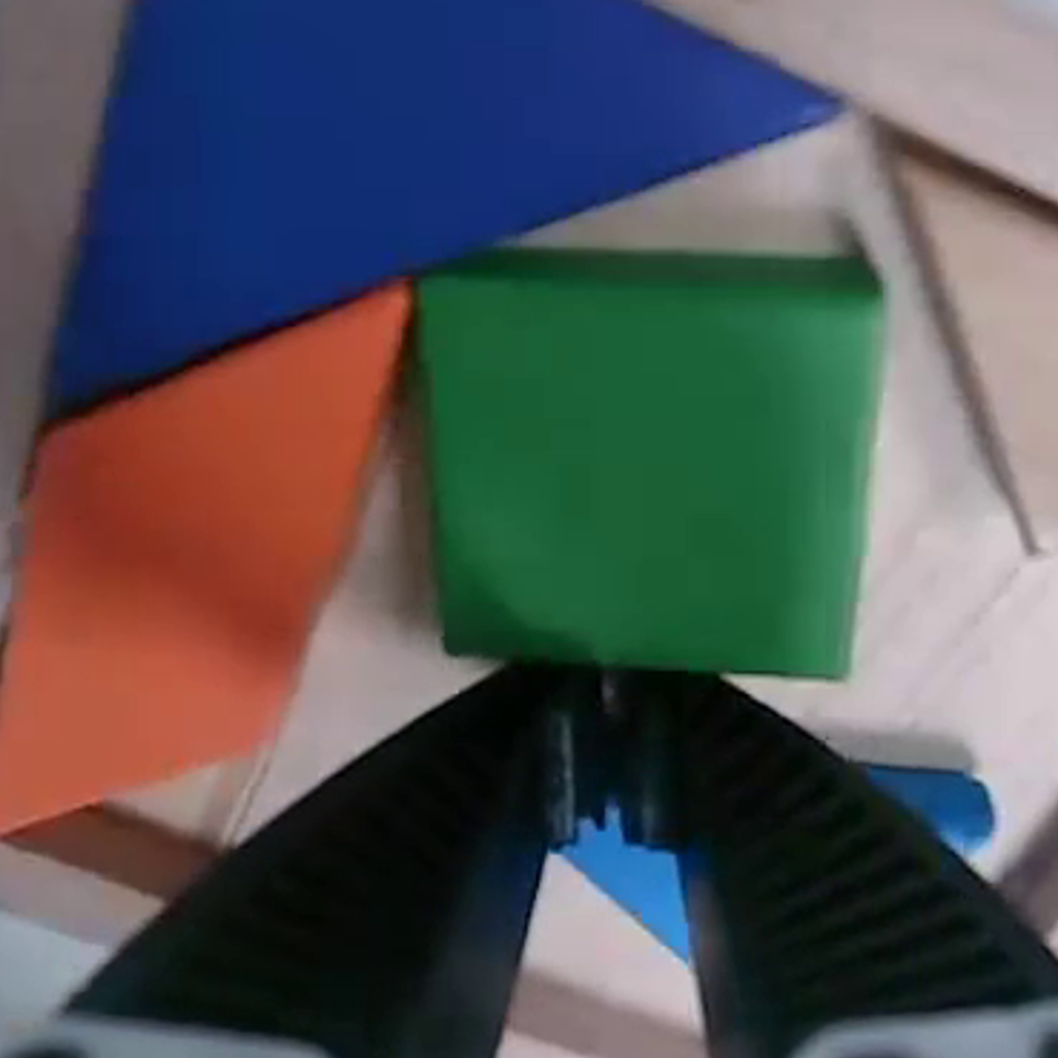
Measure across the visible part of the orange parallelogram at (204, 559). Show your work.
True size ~ 2.6 cm
Endpoints: (22, 510), (326, 592)
Size in the image = sqrt((326 - 22)**2 + (592 - 510)**2) = 315 px
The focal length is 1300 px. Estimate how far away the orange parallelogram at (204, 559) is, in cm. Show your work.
Distance = focal length * true size / size in the image = 1300 * 2.6 / 315 = 10.7 cm
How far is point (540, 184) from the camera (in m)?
0.10
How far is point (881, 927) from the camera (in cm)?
8.7
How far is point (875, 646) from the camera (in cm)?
12.0
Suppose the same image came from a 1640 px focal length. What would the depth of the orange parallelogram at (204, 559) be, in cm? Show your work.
Distance = focal length * true size / size in the image = 1640 * 2.6 / 315 = 13.5 cm
